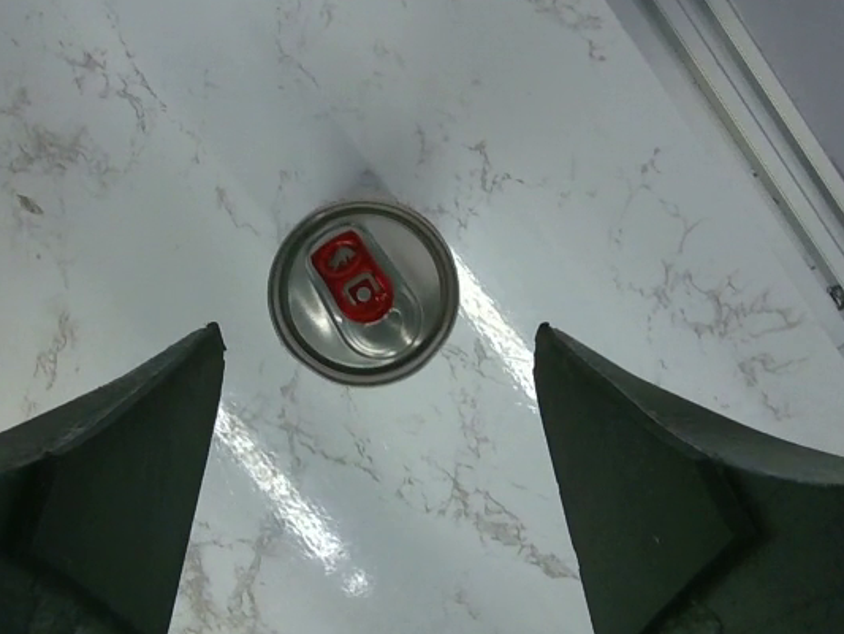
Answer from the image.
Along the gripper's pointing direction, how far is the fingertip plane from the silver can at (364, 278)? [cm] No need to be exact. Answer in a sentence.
The silver can at (364, 278) lies ahead of the gripper tips, along the gripper axis, by 2 cm.
